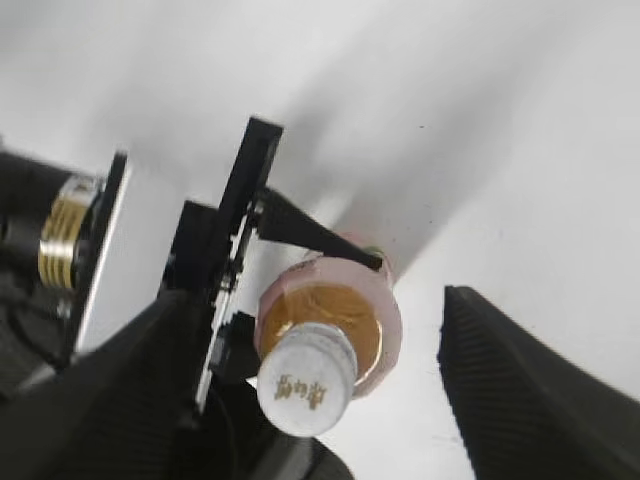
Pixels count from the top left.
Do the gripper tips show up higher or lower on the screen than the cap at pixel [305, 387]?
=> higher
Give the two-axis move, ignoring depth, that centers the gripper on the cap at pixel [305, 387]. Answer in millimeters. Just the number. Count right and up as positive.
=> -4, -35
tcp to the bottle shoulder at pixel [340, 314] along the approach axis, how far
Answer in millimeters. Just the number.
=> 57
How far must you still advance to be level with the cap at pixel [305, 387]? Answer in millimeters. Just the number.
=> 16
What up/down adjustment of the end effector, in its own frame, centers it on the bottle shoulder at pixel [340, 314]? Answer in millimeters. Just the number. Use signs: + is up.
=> -37
